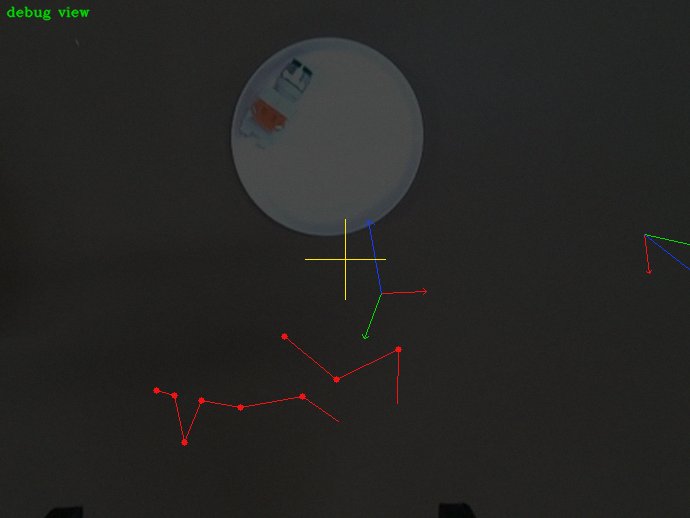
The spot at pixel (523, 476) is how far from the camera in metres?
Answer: roughly 0.676m
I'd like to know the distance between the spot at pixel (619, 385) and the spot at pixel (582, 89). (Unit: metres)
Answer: roughly 0.313m
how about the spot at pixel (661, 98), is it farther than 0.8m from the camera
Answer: no
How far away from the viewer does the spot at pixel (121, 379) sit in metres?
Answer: roughly 0.634m
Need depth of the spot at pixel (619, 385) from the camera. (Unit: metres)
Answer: roughly 0.661m
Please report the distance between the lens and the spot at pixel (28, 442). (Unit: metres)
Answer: roughly 0.642m
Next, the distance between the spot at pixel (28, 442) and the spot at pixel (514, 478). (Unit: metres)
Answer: roughly 0.552m
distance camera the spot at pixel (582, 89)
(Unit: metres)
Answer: roughly 0.605m
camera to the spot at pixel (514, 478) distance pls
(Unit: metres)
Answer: roughly 0.676m
